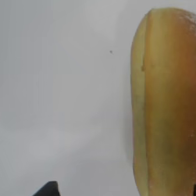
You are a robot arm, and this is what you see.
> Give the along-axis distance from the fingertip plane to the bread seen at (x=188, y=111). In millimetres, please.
20
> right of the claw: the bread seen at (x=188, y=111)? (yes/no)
Yes
